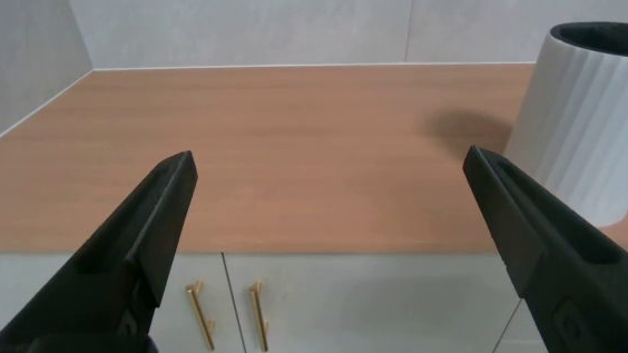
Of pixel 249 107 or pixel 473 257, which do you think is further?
pixel 249 107

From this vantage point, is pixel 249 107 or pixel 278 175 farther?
pixel 249 107

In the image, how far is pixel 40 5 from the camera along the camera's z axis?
71.9 cm

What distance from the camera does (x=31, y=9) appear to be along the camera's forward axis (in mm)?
697

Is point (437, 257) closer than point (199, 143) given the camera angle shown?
Yes

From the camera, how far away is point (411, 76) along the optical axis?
2.752 feet

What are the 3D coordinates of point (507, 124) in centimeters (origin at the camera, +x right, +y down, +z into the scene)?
(34.2, -9.3, 64.7)

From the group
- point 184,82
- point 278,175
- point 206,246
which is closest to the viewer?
point 206,246

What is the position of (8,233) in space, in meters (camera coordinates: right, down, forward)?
(-0.379, 0.070, 0.432)

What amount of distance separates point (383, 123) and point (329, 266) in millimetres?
315

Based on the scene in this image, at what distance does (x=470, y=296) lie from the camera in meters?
0.486

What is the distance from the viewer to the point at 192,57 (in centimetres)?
88.2

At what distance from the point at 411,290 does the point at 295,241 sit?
17.4 cm

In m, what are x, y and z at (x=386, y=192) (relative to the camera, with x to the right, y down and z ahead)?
(0.097, 0.021, 0.492)

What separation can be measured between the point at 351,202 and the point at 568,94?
0.262 meters

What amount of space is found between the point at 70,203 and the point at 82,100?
36.6 cm

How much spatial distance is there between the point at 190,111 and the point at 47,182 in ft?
0.888

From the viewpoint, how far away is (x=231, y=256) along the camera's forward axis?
42.1cm

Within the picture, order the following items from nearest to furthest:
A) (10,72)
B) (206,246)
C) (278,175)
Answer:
(206,246), (278,175), (10,72)

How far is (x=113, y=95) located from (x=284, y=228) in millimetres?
566

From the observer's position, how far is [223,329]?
1.749ft

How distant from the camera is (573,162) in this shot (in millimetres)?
391

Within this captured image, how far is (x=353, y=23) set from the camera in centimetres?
84.4
